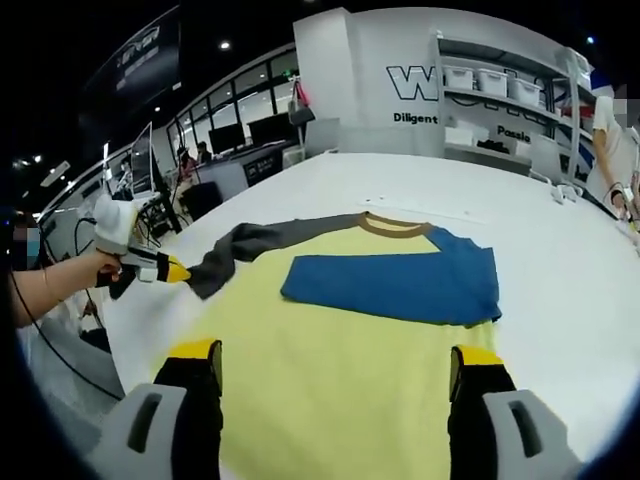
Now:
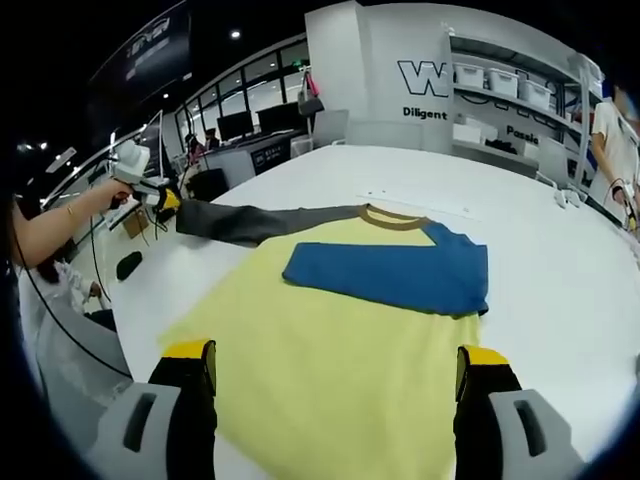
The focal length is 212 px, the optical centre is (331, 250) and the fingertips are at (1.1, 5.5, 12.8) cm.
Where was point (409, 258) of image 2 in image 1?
[414, 267]
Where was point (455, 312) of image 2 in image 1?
[467, 321]
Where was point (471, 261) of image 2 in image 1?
[478, 266]
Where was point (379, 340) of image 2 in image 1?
[389, 357]
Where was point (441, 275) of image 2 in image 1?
[449, 283]
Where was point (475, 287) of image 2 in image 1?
[485, 293]
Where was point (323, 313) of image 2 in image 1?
[326, 330]
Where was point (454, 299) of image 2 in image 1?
[465, 307]
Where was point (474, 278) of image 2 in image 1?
[483, 284]
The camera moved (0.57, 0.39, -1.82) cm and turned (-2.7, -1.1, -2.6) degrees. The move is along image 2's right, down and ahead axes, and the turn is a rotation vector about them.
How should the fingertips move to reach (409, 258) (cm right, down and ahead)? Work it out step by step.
Same point in image 1: (414, 267)
Lens distortion: small
Corrected for the turn = (414, 267) rotated by (2.7, 1.1, 2.6) degrees = (418, 261)
Disparity in x = 418 - 409 = 9 px, too small to triangulate
Depth ≈ 29.0 cm
Right of the camera ≈ 11.2 cm
Down from the camera ≈ 1.2 cm
From the fingertips = (right, down, depth) - fingertips = (11.2, 1.2, 29.0) - (1.1, 5.5, 12.8) = (10.1, -4.3, 16.2) cm
Between the fingers? no
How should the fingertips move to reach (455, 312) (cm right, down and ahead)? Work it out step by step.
Same point in image 1: (467, 321)
Lens distortion: too large to triangulate
Depth ≈ 20.5 cm
Right of the camera ≈ 14.2 cm
Down from the camera ≈ 7.1 cm
From the fingertips = (right, down, depth) - fingertips = (14.2, 7.1, 20.5) - (1.1, 5.5, 12.8) = (13.1, 1.6, 7.7) cm
Between the fingers? no
